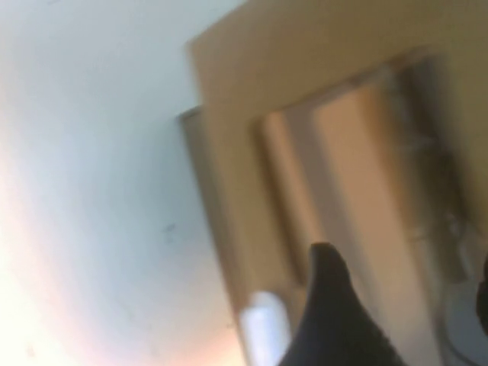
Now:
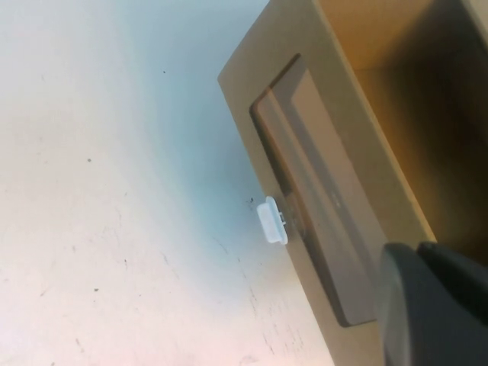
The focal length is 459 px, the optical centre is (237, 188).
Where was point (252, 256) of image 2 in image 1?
[162, 324]
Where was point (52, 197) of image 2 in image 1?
out of view
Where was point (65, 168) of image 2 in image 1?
out of view
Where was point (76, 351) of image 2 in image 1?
out of view
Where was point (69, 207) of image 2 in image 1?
out of view
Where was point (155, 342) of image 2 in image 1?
out of view
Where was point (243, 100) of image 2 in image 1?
[238, 111]
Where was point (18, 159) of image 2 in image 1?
out of view
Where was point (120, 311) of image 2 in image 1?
out of view
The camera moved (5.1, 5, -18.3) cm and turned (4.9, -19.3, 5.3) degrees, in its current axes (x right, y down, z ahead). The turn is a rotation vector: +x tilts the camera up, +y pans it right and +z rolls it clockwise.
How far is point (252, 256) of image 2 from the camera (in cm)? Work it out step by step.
Same point in image 1: (162, 324)
Lens distortion: small
Corrected for the turn = (162, 324) rotated by (-4.9, 19.3, -5.3) degrees = (333, 369)
Disparity in y = 369 - 256 = 113 px
Pixels from centre = 369 - 188 = 181 px
Depth = (focal length · move down - pixels from centre · move ahead) / disparity = (459 · 5 - 181 · (-18.3)) / 113 = (2295 - (-3312.3)) / 113 = 5607.3 / 113 = 49.6 cm
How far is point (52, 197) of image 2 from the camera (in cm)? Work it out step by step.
Same point in image 1: out of view, so can't triangulate
Estimated depth ≈ 40.6 cm
